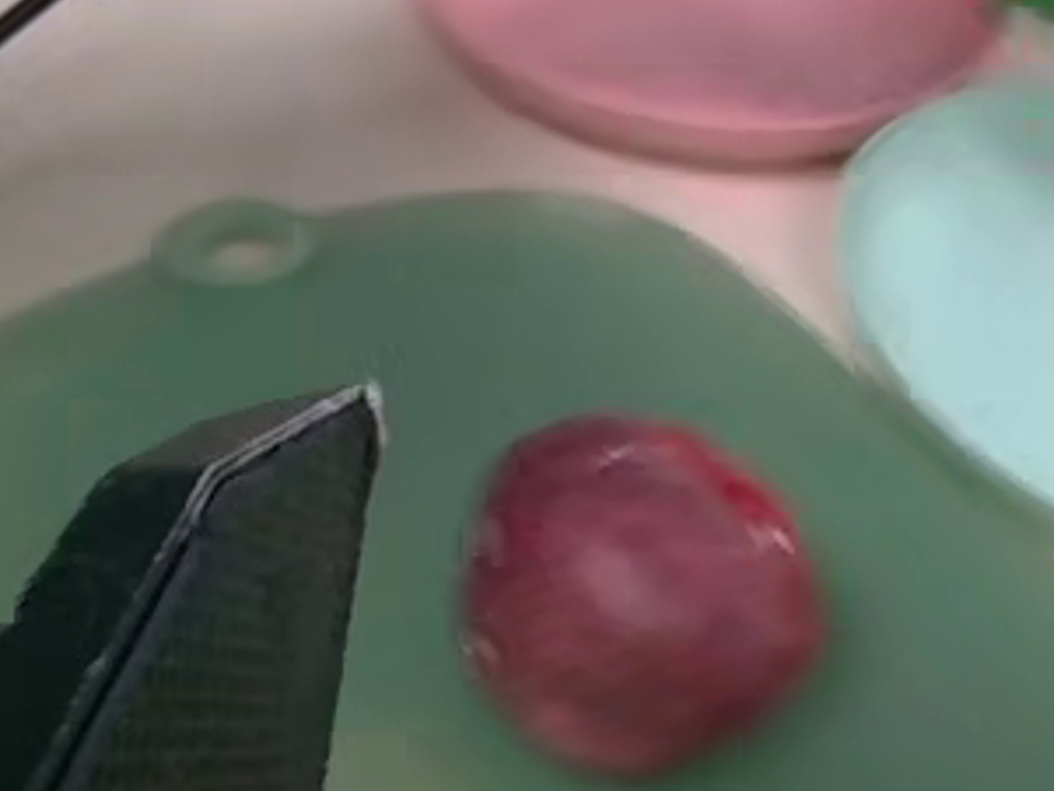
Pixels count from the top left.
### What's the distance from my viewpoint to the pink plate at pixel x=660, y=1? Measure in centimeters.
45.8

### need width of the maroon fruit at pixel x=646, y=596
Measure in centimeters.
5.7

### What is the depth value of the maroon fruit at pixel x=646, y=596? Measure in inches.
8.4

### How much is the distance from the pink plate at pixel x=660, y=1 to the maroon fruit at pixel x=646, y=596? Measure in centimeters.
28.9

